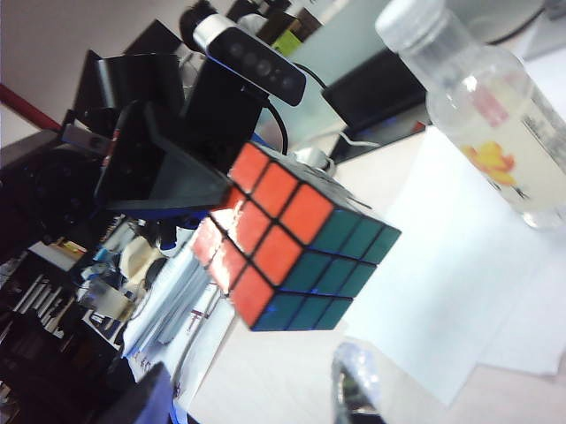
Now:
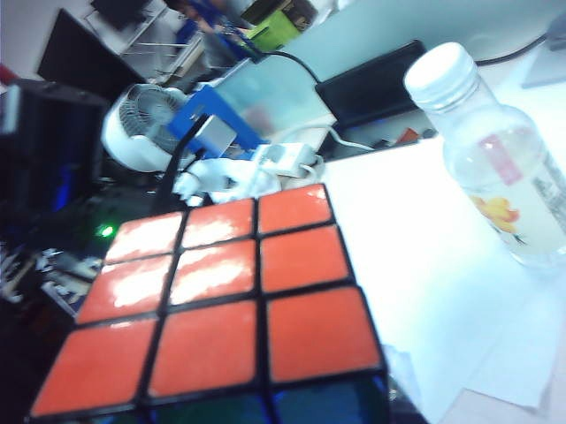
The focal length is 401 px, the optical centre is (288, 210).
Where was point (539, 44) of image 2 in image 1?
[539, 17]
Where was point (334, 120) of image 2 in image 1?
[345, 125]
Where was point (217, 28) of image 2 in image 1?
hidden
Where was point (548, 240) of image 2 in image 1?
[553, 191]
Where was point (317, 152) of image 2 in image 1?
[329, 156]
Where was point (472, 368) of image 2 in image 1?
[484, 341]
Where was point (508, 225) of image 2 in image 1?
[507, 176]
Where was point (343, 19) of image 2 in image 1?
[343, 20]
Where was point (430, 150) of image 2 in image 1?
[436, 135]
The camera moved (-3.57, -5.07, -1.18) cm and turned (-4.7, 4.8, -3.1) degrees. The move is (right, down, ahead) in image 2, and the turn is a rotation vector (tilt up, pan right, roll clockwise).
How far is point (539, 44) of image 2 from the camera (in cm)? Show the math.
Same point in image 1: (539, 17)
Lens distortion: small
Corrected for the turn = (539, 17) rotated by (4.7, -4.8, 3.1) degrees = (514, -1)
Shift in y = -1 − 44 = -45 px
Pixels from centre = -1 − 210 = -211 px
Depth = (focal length × move down − pixels from centre × move ahead) ÷ shift = (401 × (-5.07) − (-211) × (-1.18)) ÷ (-45) = (-2033.07 − 248.98) ÷ (-45) = -2282.05 ÷ (-45) = 50.7 cm
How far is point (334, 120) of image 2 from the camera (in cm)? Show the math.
Same point in image 1: (345, 125)
Lens distortion: small
Corrected for the turn = (345, 125) rotated by (4.7, -4.8, 3.1) degrees = (317, 93)
Shift in y = 93 − 120 = -27 px
Pixels from centre = 93 − 210 = -117 px
Depth = (focal length × move down − pixels from centre × move ahead) ÷ shift = (401 × (-5.07) − (-117) × (-1.18)) ÷ (-27) = (-2033.07 − 138.06) ÷ (-27) = -2171.13 ÷ (-27) = 80.4 cm
